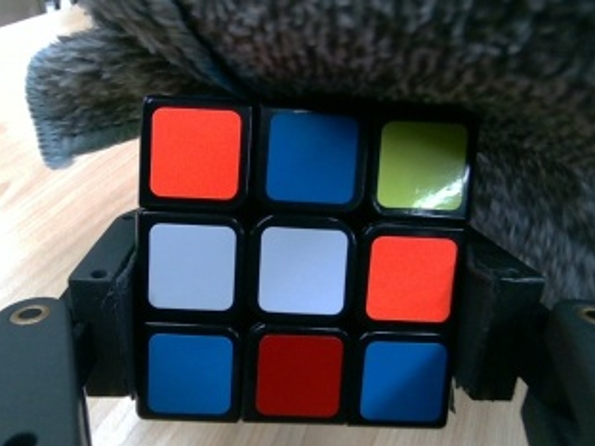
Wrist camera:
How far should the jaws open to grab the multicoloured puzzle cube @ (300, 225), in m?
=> 0.062
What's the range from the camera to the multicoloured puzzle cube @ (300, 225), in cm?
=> 7.9
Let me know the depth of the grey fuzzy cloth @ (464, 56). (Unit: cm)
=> 6.9
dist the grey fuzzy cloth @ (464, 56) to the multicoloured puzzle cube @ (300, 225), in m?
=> 0.040
